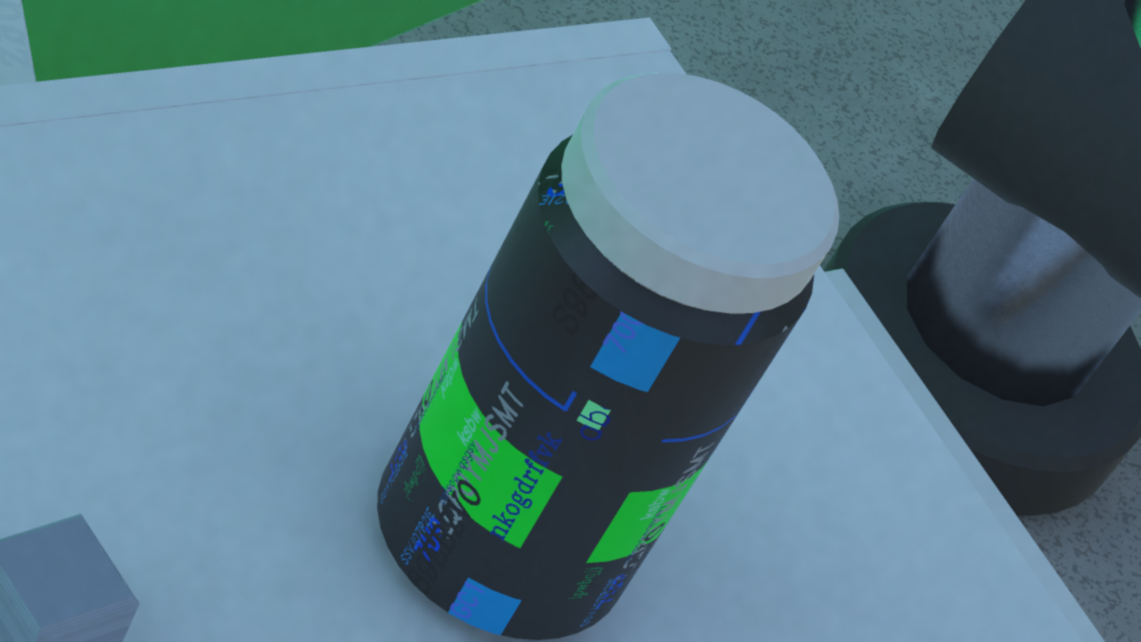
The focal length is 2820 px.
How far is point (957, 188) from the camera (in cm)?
120.1
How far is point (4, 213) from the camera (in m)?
0.686
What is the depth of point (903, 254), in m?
1.099
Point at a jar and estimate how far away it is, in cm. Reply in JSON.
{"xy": [606, 354], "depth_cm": 58.4}
